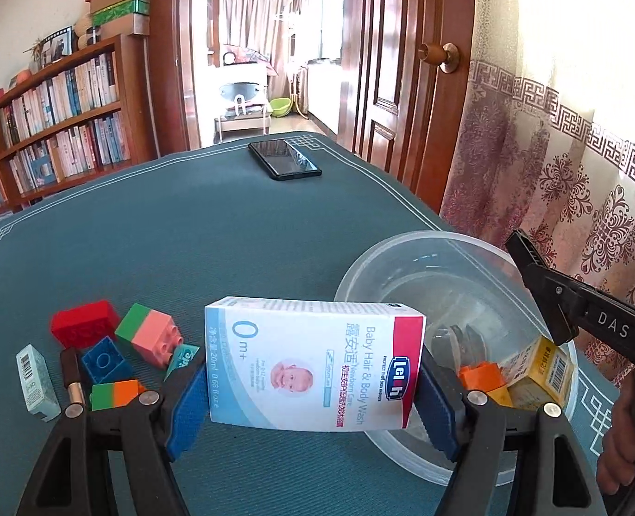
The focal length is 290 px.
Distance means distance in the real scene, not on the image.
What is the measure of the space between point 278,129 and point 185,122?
2481mm

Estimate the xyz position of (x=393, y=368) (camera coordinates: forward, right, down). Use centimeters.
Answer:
(8.8, 2.6, 3.7)

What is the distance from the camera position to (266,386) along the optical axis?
0.283 feet

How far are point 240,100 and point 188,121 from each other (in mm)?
1675

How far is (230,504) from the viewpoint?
115mm

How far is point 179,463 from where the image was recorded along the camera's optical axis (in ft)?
0.422

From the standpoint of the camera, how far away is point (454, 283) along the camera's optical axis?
0.251 metres

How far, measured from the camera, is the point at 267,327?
8.8 centimetres

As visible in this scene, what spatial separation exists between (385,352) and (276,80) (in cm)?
475.3

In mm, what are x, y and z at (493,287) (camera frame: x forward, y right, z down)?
(249, 178, 29)

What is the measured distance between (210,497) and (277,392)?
11.4cm

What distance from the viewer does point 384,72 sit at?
29.11 inches

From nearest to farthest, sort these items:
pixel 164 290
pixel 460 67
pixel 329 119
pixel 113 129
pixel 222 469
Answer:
pixel 222 469 < pixel 164 290 < pixel 460 67 < pixel 113 129 < pixel 329 119

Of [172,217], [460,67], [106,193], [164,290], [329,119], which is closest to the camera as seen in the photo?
[164,290]

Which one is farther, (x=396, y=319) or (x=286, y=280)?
(x=286, y=280)

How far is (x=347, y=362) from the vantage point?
87 mm

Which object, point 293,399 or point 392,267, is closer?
point 293,399

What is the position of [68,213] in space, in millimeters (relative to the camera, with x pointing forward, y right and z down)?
(320, -395, -74)

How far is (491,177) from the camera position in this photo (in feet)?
1.539

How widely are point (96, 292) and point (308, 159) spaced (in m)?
0.357

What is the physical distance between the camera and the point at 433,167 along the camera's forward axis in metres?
0.612

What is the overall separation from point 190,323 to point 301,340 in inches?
6.25
